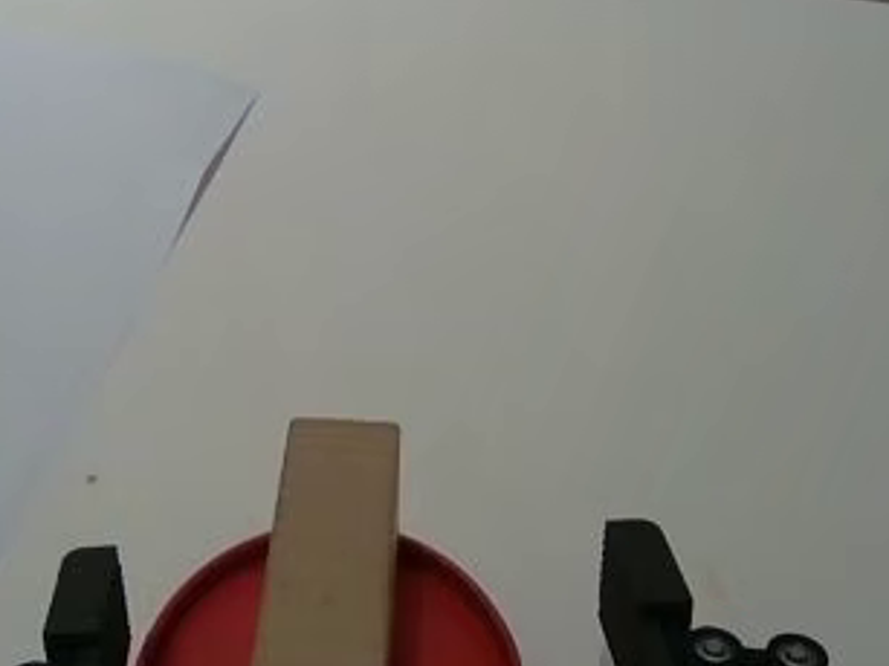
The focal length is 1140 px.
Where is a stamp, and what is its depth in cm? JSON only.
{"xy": [328, 554], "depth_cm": 16.4}
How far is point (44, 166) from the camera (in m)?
0.292
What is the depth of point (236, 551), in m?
0.195
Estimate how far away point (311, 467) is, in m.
0.175
